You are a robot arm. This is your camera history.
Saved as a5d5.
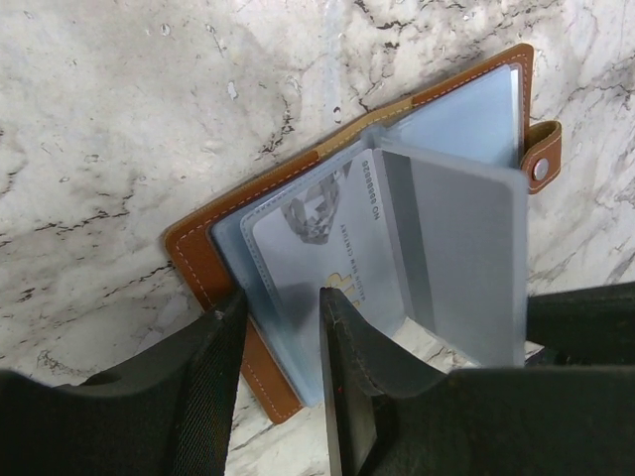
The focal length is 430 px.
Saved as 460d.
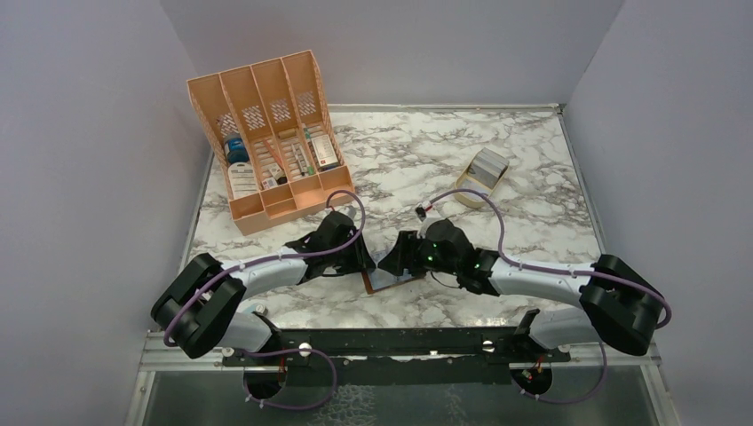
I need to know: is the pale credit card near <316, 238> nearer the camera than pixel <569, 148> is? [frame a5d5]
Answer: yes
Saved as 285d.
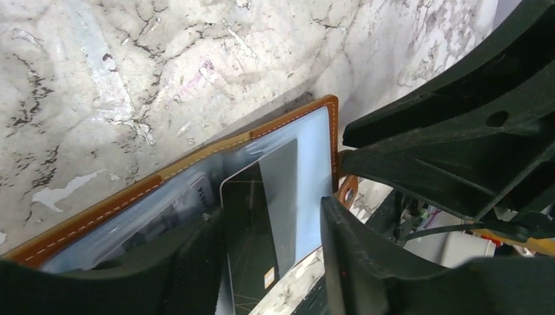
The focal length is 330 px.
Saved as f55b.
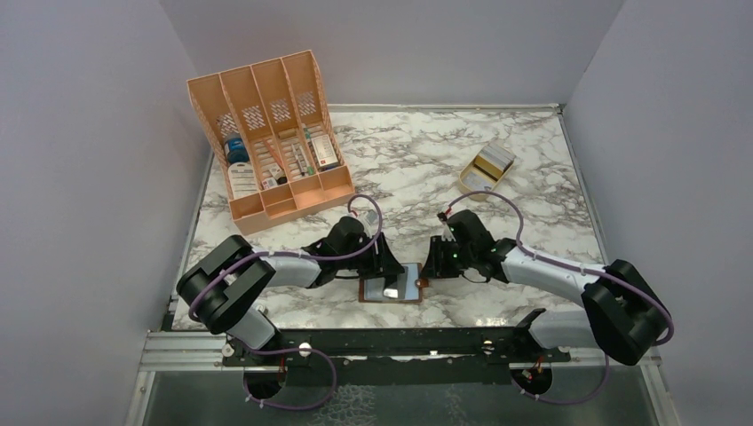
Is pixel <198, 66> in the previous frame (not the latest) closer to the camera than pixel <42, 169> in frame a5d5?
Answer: no
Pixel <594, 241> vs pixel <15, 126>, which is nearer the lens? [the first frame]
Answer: pixel <15, 126>
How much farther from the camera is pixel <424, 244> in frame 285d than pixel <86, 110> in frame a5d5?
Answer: 17.1 inches
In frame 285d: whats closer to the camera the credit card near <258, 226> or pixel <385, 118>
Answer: the credit card near <258, 226>
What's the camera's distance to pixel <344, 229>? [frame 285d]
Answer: 4.0 inches
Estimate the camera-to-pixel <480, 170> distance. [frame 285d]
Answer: 6.6 inches
